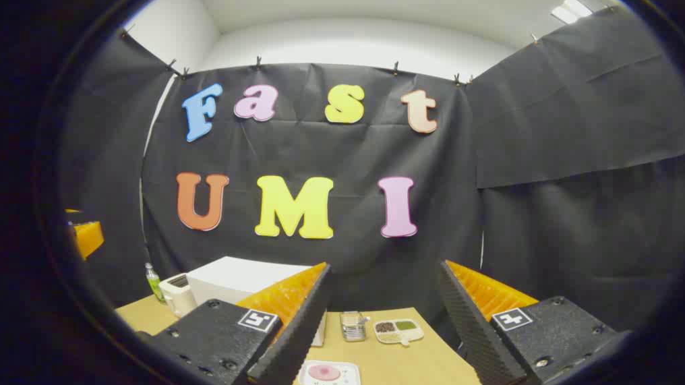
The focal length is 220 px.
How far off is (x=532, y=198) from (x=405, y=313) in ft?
2.518

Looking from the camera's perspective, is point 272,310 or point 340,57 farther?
point 340,57

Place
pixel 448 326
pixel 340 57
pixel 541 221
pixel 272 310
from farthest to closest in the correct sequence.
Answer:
1. pixel 340 57
2. pixel 448 326
3. pixel 541 221
4. pixel 272 310

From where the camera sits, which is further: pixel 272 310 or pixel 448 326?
pixel 448 326

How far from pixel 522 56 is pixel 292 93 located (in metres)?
1.201

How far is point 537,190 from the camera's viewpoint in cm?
58.4

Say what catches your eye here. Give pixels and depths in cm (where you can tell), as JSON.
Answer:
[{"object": "microwave", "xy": [241, 276], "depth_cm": 65.9}, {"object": "small metal rack", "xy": [350, 326], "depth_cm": 61.3}, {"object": "green bottle", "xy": [154, 281]}, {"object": "small white toaster", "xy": [178, 294]}]

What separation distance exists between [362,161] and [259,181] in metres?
0.494

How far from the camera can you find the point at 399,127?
39.31 inches

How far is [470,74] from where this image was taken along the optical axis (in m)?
1.015

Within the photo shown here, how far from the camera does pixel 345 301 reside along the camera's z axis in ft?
2.989

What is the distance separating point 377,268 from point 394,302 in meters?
0.229

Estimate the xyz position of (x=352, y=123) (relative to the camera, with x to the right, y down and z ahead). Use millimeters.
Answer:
(40, -384, 1012)

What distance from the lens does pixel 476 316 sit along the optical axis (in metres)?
0.073

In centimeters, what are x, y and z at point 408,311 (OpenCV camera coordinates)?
(26.4, 60.6, 79.9)

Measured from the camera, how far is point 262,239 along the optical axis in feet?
3.099

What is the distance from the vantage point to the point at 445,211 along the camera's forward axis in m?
0.951

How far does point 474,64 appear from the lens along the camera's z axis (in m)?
1.301
